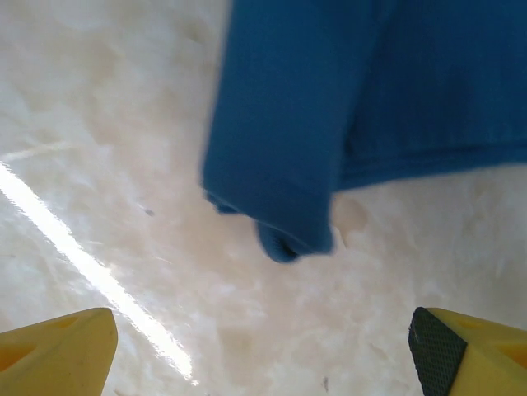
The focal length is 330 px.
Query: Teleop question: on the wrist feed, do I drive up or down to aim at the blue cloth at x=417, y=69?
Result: up
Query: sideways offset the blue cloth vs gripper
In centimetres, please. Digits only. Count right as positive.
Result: +10.2
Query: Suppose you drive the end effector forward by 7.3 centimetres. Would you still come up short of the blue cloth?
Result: yes
